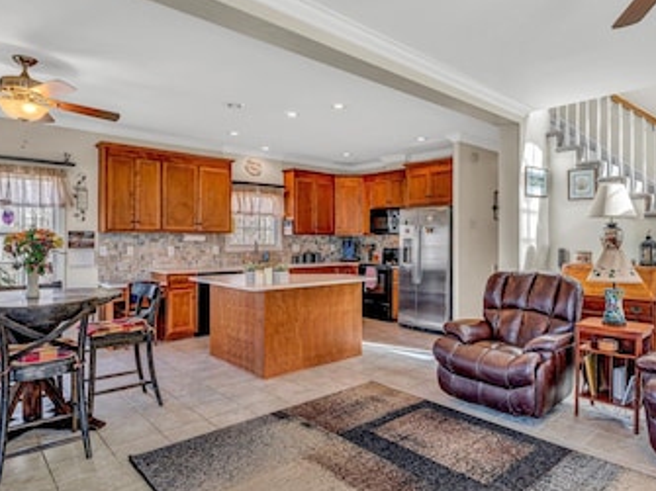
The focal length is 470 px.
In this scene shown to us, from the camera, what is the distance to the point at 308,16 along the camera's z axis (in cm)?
280

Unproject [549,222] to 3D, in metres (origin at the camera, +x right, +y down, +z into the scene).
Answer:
(2.55, -0.27, 5.00)

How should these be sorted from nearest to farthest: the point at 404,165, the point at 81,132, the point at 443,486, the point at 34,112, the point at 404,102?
the point at 443,486
the point at 34,112
the point at 404,102
the point at 81,132
the point at 404,165

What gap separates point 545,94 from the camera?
4212mm

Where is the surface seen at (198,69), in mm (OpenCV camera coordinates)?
(-1010, -1459, 4054)

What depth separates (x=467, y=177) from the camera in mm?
6164

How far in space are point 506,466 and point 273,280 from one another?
9.95 ft

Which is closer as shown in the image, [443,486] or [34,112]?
[443,486]

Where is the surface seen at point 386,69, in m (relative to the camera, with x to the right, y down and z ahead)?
(0.45, -1.25, 3.27)

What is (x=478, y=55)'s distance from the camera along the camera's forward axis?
3380mm

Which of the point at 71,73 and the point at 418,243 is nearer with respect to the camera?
the point at 71,73

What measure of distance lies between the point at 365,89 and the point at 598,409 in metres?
3.33

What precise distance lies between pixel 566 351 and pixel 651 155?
2.97m

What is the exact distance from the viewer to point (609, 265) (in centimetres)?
327

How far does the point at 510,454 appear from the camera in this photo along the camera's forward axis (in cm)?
270

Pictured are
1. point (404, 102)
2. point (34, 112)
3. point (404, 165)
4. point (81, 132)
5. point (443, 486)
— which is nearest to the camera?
point (443, 486)

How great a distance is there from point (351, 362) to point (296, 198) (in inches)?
147

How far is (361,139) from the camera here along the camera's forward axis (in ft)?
21.1

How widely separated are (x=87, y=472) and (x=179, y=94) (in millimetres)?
3342

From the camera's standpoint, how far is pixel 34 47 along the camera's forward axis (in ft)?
12.4

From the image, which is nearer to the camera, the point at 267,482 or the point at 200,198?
the point at 267,482

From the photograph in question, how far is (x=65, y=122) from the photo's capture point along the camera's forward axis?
5912 millimetres

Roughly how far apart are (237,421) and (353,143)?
438cm
